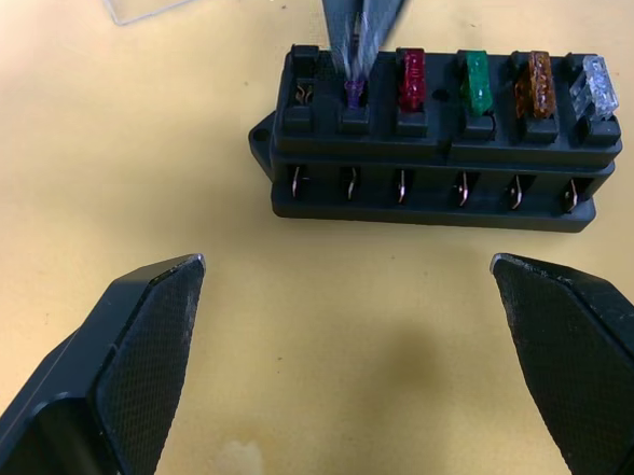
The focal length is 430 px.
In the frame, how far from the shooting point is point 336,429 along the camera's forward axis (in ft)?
0.34

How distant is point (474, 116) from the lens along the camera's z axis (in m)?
0.11

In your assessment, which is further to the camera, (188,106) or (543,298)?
(188,106)

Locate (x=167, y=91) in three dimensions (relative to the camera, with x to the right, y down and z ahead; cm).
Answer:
(-5.5, -5.5, 15.5)

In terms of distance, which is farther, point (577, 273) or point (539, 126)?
point (539, 126)

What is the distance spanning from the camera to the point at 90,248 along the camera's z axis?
126mm

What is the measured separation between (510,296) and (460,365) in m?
0.03

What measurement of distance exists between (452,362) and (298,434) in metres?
0.04

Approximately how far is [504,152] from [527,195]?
20 millimetres

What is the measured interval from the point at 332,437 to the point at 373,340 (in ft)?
0.09

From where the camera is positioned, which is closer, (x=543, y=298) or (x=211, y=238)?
(x=543, y=298)

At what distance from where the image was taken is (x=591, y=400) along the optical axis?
68 mm

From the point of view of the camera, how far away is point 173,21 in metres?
0.17

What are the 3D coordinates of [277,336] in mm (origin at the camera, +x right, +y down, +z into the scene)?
(-11, 27, 115)

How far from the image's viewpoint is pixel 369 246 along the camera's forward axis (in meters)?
0.12

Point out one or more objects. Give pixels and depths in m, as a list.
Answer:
- pale grey fuse (600,85): 0.106 m
- small black plastic fuse box (439,139): 0.109 m
- purple fuse (353,85): 0.106 m
- teal fuse (473,82): 0.109 m
- amber fuse (535,82): 0.107 m
- red fuse (412,77): 0.108 m

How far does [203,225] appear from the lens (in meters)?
0.13

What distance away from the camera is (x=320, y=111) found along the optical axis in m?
0.11
